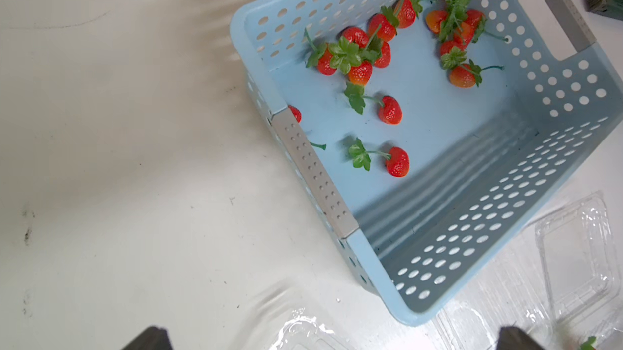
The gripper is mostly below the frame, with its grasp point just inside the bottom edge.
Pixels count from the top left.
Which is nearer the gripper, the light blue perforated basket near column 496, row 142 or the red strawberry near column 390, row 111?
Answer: the red strawberry
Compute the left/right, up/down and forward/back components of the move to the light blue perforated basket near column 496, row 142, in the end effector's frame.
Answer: right: 16.8 cm / down: 5.9 cm / forward: 25.2 cm
